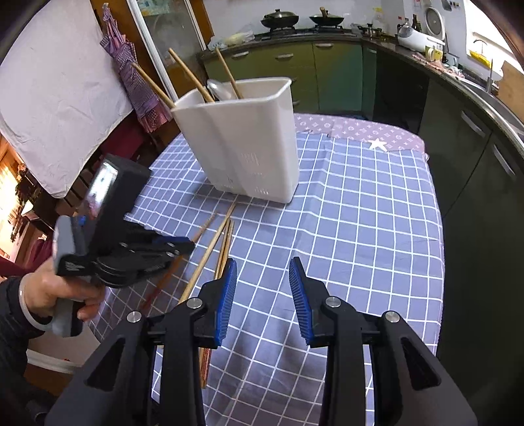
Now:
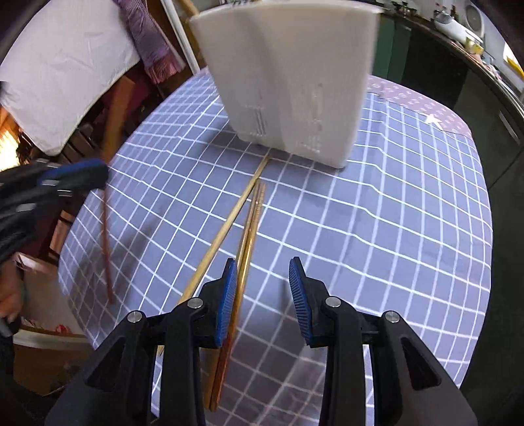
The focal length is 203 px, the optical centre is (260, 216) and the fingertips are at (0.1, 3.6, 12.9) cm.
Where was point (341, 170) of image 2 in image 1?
[288, 204]
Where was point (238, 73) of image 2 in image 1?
[206, 147]
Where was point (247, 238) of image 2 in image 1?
[222, 258]
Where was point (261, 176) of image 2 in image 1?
[231, 216]
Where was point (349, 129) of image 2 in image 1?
[282, 176]
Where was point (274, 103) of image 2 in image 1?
[231, 165]
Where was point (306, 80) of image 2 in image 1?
[245, 150]
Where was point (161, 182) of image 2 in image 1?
[162, 224]
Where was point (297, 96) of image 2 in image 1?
[243, 160]
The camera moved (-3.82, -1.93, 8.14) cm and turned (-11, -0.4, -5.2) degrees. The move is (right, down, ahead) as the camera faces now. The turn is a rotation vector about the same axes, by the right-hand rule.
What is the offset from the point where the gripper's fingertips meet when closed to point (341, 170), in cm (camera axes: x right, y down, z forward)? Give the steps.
Same point in image 1: (288, 204)
Lens distortion: too large to triangulate
Depth by eye ≈ 19.2 cm
Right of the camera ≈ 8.4 cm
Down from the camera ≈ -4.7 cm
From the fingertips = (right, down, depth) - fingertips = (8.4, -4.7, 19.2) - (0.1, 3.6, 12.9) = (8.3, -8.3, 6.3) cm
Between the fingers? no
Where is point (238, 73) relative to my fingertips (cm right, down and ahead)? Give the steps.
Same point in image 1: (206, 147)
Lens distortion: too large to triangulate
Depth by eye ≈ 13.6 cm
Right of the camera ≈ -1.8 cm
Down from the camera ≈ -11.8 cm
From the fingertips = (right, down, depth) - fingertips = (-1.8, -11.8, 13.6) - (0.1, 3.6, 12.9) = (-1.9, -15.4, 0.7) cm
Between the fingers? no
